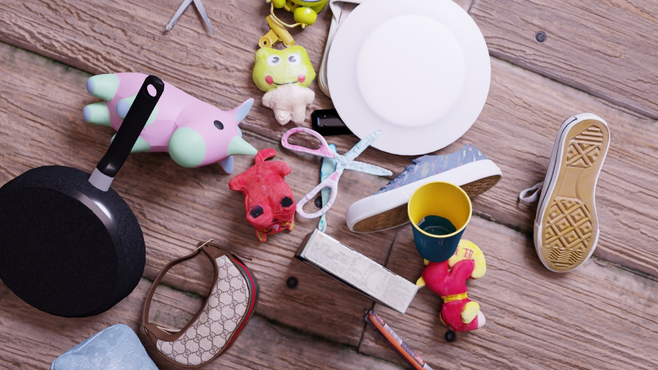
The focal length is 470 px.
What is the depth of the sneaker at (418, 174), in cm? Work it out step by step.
Opposite edges: (345, 222), (495, 164)
Actual span across the line of sight ≈ 23.3 cm
Apparent span = √((495 - 345)² + (222 - 164)²) = 161 px
Depth = focal length × actual span / apparent span = 470 × 23.3 / 161 = 68.0 cm
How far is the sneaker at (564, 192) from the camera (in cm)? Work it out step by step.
Opposite edges: (576, 114), (557, 272)
Actual span across the line of sight ≈ 23.7 cm
Apparent span = √((576 - 557)² + (272 - 114)²) = 159 px
Depth = focal length × actual span / apparent span = 470 × 23.7 / 159 = 70.1 cm
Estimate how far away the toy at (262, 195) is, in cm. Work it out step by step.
Opposite edges: (254, 157), (293, 228)
Actual span across the line of sight ≈ 11.5 cm
Apparent span = √((293 - 254)² + (228 - 157)²) = 81 px
Depth = focal length × actual span / apparent span = 470 × 11.5 / 81 = 66.7 cm
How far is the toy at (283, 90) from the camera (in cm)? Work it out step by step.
Opposite edges: (283, 48), (283, 125)
Actual span across the line of sight ≈ 11.2 cm
Apparent span = 125 - 48 = 77 px
Depth = focal length × actual span / apparent span = 470 × 11.2 / 77 = 68.4 cm
